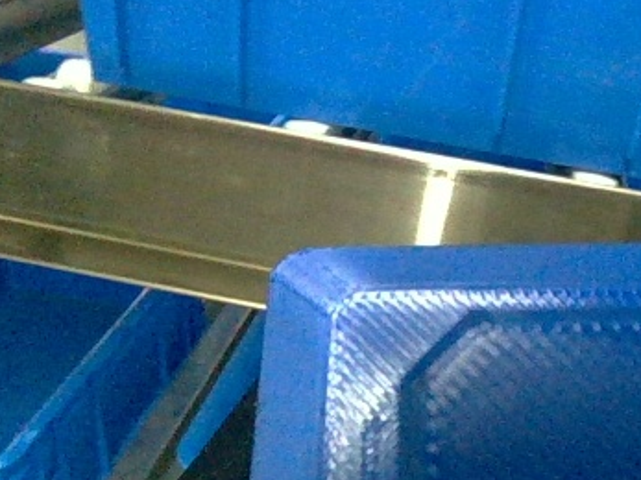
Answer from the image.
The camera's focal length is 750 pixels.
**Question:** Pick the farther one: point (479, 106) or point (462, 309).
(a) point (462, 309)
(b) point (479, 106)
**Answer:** (b)

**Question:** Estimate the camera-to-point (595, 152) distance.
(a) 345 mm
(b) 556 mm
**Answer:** (a)

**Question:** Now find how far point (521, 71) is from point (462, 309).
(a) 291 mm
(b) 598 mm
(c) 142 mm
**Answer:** (a)

